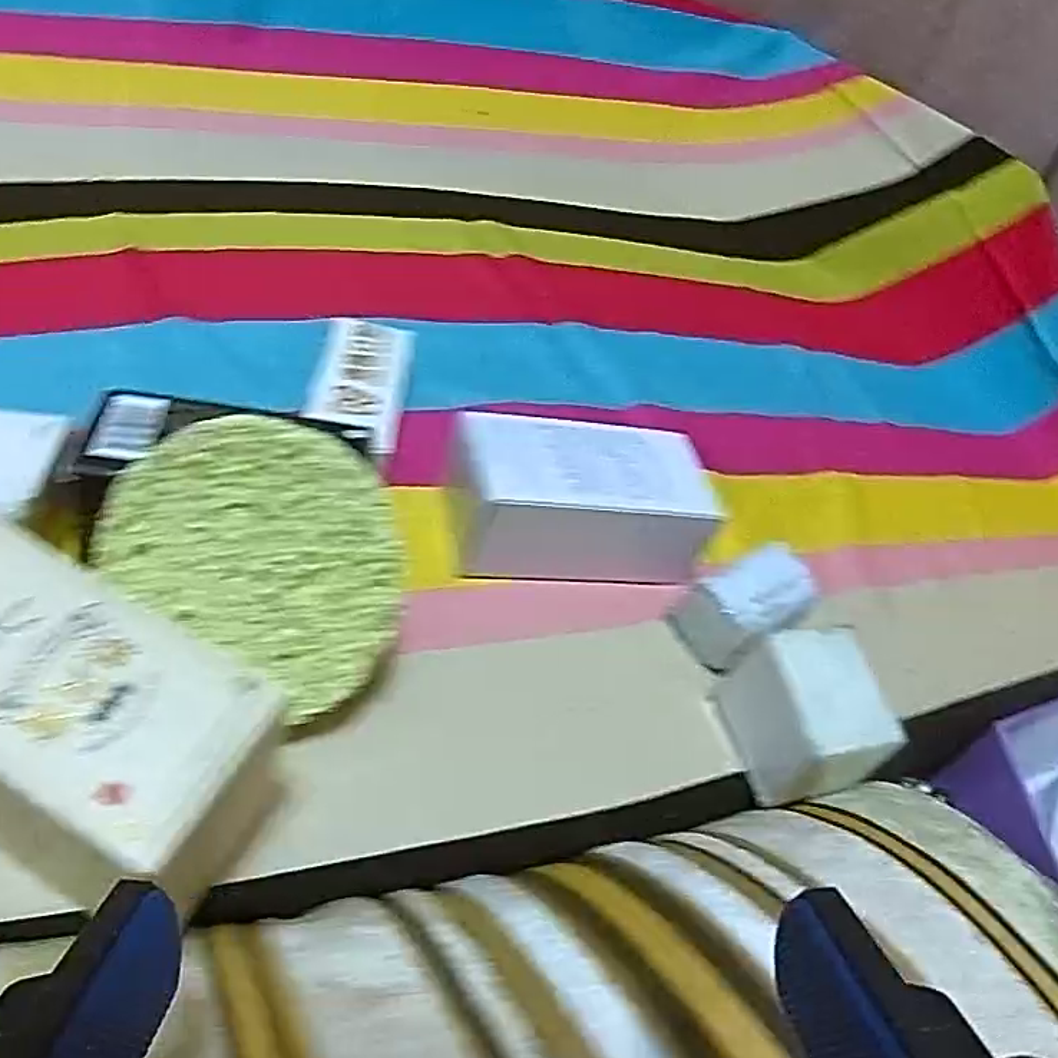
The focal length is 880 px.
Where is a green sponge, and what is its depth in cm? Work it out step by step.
Position in the image: (251, 559)
Edges: (150, 449), (395, 647)
Size in pixels = sqrt((395 - 150)^2 + (647 - 449)^2) = 315 px
Physical size: about 7.8 cm
Depth = focal length * physical size / size in pixels = 880 * 7.8 / 315 = 21.8 cm
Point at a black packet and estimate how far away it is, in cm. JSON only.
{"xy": [131, 433], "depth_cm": 22.3}
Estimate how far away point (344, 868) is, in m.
0.208
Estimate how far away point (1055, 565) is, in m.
0.405
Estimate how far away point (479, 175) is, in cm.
48.8
